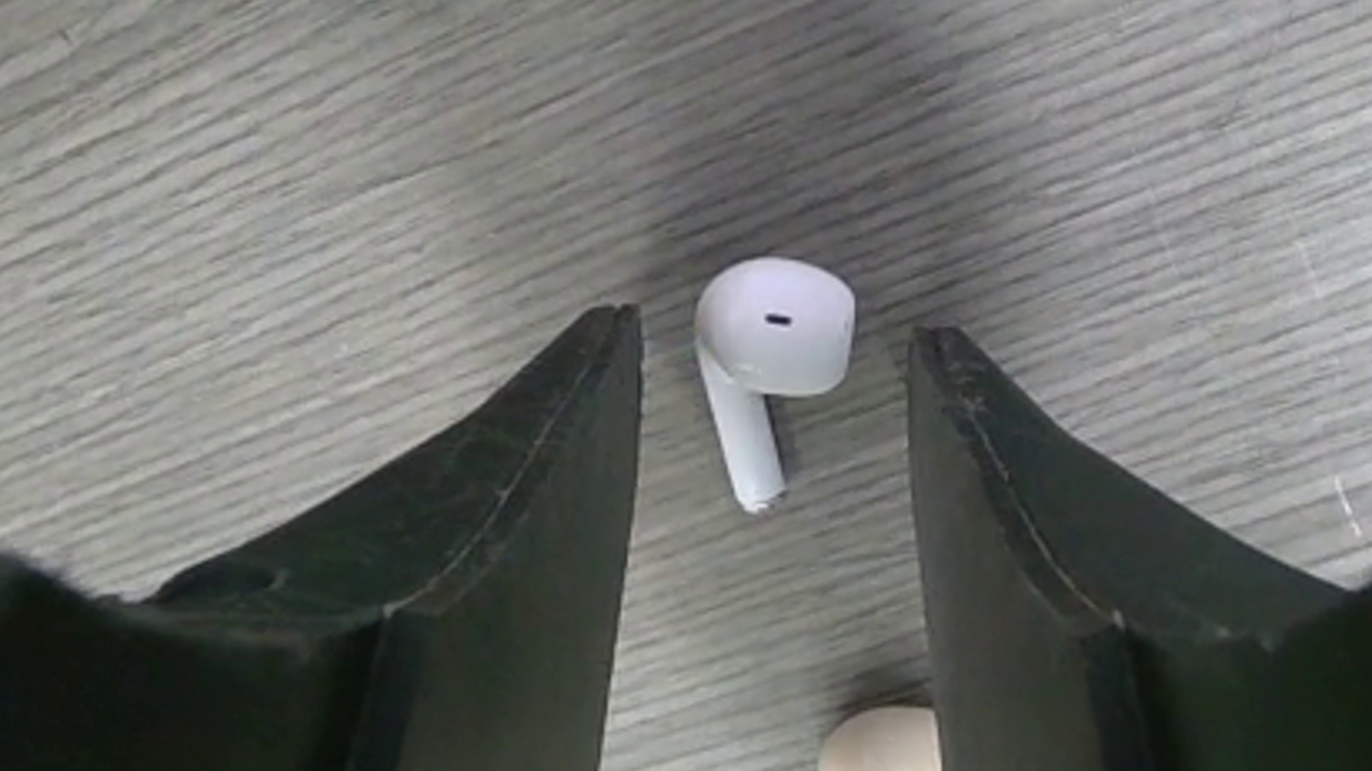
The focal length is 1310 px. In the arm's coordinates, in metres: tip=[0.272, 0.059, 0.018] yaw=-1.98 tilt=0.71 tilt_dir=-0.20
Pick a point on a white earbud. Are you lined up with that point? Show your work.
White earbud: pixel (776, 322)
Where the gripper would land if lowered straight down: (768, 362)
Offset right in the picture ≈ 0.003 m
Offset up in the picture ≈ 0.007 m
Picture right, in the arm's axes = (cos(yaw), sin(yaw)) = (cos(-1.98), sin(-1.98)) = (-0.398, -0.917)
Picture up, in the arm's axes = (-sin(yaw), cos(yaw)) = (0.917, -0.398)
Move = offset right * picture right + offset up * picture up = 0.003 * (-0.398, -0.917) + 0.007 * (0.917, -0.398) = (0.005, -0.006) m
New position = tip + move = (0.272, 0.059) + (0.005, -0.006) = (0.277, 0.053) m
Distance to move = sqrt(0.005^2 + (-0.006)^2) = 0.008 m
Lined up (within 0.02 m)? 0.008 < 0.02, so yes
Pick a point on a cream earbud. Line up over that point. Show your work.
Cream earbud: pixel (879, 765)
Where the gripper would land if lowered straight down: (768, 362)
Offset right in the picture ≈ 0.014 m
Offset up in the picture ≈ -0.047 m
Picture right, in the arm's axes = (cos(yaw), sin(yaw)) = (cos(-1.98), sin(-1.98)) = (-0.398, -0.917)
Picture up, in the arm's axes = (-sin(yaw), cos(yaw)) = (0.917, -0.398)
Move = offset right * picture right + offset up * picture up = 0.014 * (-0.398, -0.917) + (-0.047) * (0.917, -0.398) = (-0.049, 0.006) m
New position = tip + move = (0.272, 0.059) + (-0.049, 0.006) = (0.223, 0.065) m
Distance to move = sqrt((-0.049)^2 + 0.006^2) = 0.049 m
Already lined up (within 0.02 m)? 0.049 >= 0.02, so no
